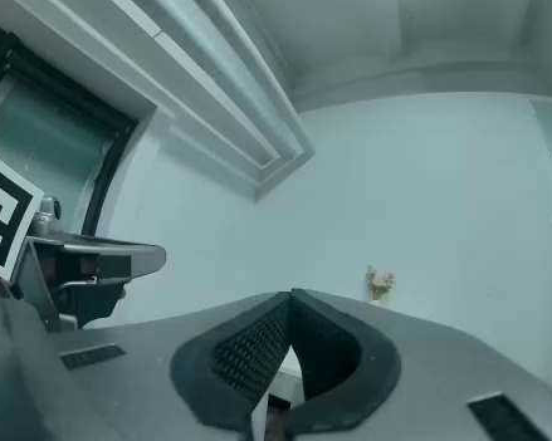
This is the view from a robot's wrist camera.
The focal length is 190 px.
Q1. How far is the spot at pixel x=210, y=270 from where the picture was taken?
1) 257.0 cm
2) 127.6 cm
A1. 2)

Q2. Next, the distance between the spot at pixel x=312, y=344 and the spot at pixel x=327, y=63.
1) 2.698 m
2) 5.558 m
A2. 1)

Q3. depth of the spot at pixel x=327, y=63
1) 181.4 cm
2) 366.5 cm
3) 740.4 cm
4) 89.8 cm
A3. 1)

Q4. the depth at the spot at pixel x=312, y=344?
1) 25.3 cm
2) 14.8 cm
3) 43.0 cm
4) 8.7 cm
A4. 4)

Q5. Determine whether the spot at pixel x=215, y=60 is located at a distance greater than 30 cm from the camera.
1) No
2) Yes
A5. 2)

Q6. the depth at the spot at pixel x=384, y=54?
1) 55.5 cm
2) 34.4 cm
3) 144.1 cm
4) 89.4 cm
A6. 3)

